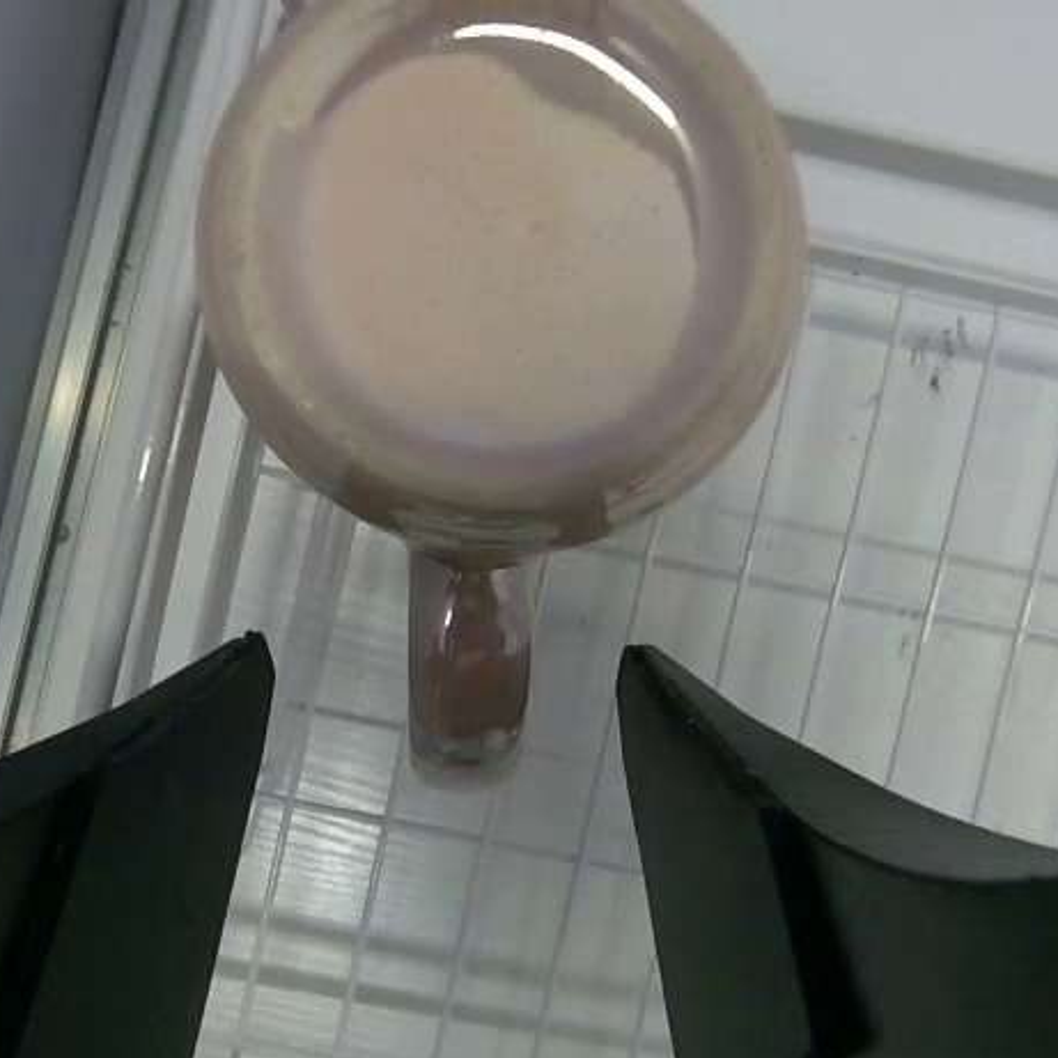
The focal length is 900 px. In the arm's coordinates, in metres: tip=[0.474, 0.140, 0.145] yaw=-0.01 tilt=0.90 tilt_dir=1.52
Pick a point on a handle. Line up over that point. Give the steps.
Handle: at (471, 618)
Where the gripper would land: (440, 663)
Gap right in the image ≈ 0.005 m
Gap up in the image ≈ 0.008 m
Image right, in the arm's axes = (cos(yaw), sin(yaw)) = (cos(-0.01), sin(-0.01)) = (1.000, -0.010)
Image up, in the arm's axes = (-sin(yaw), cos(yaw)) = (0.010, 1.000)
Move = gap right × image right + gap up × image up = 0.005 × (1.000, -0.010) + 0.008 × (0.010, 1.000) = (0.005, 0.008) m
Goal = tip + move = (0.474, 0.140) + (0.005, 0.008) = (0.479, 0.148) m
Length of the move = √(0.005² + 0.008²) = 0.009 m
Lined up before the move (within 0.02 m)? 0.009 < 0.02, so yes
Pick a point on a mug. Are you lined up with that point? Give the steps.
Mug: at (503, 230)
Where the gripper would land: (440, 663)
Gap right in the image ≈ 0.007 m
Gap up in the image ≈ 0.060 m
Image right, in the arm's axes = (cos(yaw), sin(yaw)) = (cos(-0.01), sin(-0.01)) = (1.000, -0.010)
Image up, in the arm's axes = (-sin(yaw), cos(yaw)) = (0.010, 1.000)
Move = gap right × image right + gap up × image up = 0.007 × (1.000, -0.010) + 0.060 × (0.010, 1.000) = (0.008, 0.060) m
Goal = tip + move = (0.474, 0.140) + (0.008, 0.060) = (0.482, 0.200) m
Length of the move = √(0.008² + 0.060²) = 0.061 m
Lined up (within 0.02 m)? 0.061 ≥ 0.02, so no
